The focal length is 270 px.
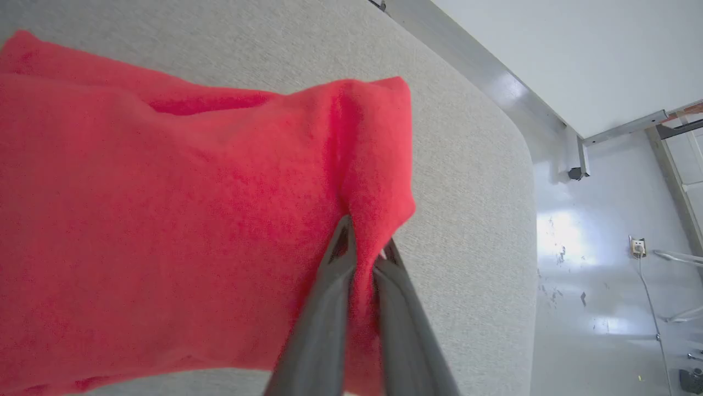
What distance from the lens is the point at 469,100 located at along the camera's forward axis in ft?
1.096

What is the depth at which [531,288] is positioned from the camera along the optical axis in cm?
30.3

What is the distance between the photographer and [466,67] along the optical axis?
3.388 ft

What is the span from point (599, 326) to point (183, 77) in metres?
1.643

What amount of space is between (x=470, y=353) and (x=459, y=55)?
106.9cm

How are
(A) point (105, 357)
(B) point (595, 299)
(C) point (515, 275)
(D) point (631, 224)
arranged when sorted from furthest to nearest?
(D) point (631, 224), (B) point (595, 299), (C) point (515, 275), (A) point (105, 357)

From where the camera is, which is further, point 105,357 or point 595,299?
point 595,299

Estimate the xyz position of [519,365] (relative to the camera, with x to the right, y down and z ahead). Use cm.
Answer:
(16.4, 16.5, 26.1)

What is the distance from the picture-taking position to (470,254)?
0.261 metres

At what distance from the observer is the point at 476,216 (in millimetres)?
279

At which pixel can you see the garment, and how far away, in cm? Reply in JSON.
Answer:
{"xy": [165, 220], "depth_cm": 10.7}

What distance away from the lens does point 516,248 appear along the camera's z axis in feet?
1.006

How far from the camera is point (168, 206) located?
10.7 cm

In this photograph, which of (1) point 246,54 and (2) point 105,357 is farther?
(1) point 246,54

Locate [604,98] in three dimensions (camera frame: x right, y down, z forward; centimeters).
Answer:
(96.4, -37.8, 99.9)

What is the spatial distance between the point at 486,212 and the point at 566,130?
1.348 m

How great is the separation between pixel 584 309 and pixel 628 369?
1.531 ft

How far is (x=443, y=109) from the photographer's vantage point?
0.297 m
